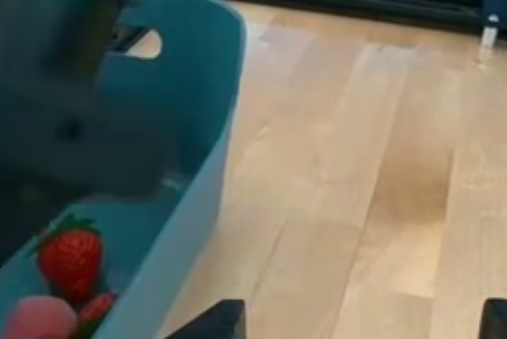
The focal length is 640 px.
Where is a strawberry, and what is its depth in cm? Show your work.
Pixel: (68, 250)
Edge pixels: (47, 280), (101, 239)
Size in the image = √((101 - 47)² + (280 - 239)²) = 68 px
True size ≈ 3.4 cm
Depth = focal length × true size / size in the image = 640 × 3.4 / 68 = 32.0 cm
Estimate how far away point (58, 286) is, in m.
0.328
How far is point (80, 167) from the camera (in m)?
0.171
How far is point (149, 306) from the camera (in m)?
0.274
